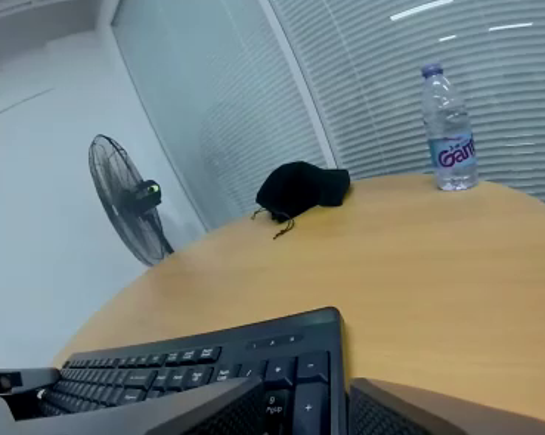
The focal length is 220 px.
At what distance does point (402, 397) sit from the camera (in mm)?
59

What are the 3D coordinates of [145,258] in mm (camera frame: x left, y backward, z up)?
(809, -1344, -233)

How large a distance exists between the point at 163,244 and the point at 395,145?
52.16 inches

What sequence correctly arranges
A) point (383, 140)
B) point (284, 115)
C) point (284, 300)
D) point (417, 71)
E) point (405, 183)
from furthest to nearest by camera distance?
point (284, 115) > point (383, 140) > point (417, 71) > point (405, 183) > point (284, 300)

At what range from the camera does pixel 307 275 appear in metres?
0.24

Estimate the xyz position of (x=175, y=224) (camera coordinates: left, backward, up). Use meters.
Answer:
(0.683, -1.554, -0.037)

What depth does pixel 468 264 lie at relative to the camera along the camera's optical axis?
140 mm

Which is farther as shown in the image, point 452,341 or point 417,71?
point 417,71

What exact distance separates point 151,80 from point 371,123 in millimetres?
1375

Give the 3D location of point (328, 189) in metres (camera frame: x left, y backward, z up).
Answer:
(-0.118, -0.471, 0.062)

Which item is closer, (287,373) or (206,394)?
(206,394)

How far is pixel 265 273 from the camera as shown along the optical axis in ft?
0.97

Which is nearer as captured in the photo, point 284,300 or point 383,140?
point 284,300

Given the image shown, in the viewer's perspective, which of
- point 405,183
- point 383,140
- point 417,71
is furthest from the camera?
point 383,140

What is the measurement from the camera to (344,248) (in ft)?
0.87

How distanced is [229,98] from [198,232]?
0.96 m

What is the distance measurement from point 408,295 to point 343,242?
139 mm

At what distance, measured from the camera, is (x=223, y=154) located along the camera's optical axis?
117.8 centimetres

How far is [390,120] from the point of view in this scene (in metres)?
0.61

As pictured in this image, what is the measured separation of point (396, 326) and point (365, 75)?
72.6 centimetres

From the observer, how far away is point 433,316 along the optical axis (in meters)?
0.12

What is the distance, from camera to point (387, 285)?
169mm

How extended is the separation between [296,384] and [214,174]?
1297mm
